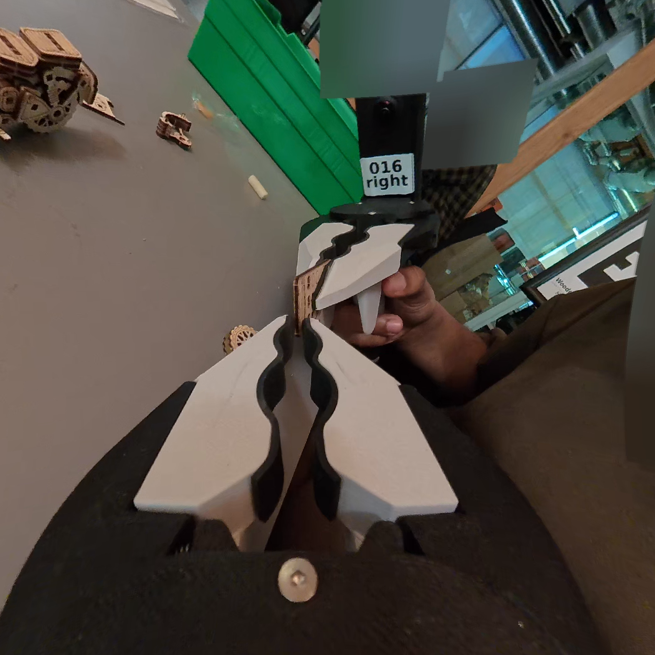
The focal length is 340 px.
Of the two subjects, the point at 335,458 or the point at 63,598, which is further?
the point at 335,458

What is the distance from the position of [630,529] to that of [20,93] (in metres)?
0.34

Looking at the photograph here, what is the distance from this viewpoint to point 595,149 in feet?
16.18

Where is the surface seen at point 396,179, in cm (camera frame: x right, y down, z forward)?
(4.9, -10.9, 26.8)

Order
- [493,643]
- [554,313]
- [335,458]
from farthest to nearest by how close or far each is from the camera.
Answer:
1. [554,313]
2. [335,458]
3. [493,643]

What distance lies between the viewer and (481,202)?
8.458ft

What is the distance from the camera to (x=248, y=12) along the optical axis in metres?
0.41

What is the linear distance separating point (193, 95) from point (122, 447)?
44.7 cm

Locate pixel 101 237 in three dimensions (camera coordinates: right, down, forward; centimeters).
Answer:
(-12.8, -4.9, 18.2)

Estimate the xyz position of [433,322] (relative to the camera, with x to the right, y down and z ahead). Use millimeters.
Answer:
(99, -1, 335)

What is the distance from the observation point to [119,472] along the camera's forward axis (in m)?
0.07

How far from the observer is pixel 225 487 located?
63mm

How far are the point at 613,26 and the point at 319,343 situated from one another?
18.557ft

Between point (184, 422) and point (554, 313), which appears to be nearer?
point (184, 422)

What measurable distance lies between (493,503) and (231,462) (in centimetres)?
5.3

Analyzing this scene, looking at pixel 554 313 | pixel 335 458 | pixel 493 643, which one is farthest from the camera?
pixel 554 313

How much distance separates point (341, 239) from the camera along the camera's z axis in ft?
0.71

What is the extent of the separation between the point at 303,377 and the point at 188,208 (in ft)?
0.52

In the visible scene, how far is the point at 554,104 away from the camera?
4.61 m

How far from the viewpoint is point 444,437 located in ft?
0.26

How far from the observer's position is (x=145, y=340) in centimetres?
16.7

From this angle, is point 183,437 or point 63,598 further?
point 183,437

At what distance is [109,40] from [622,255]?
0.88m
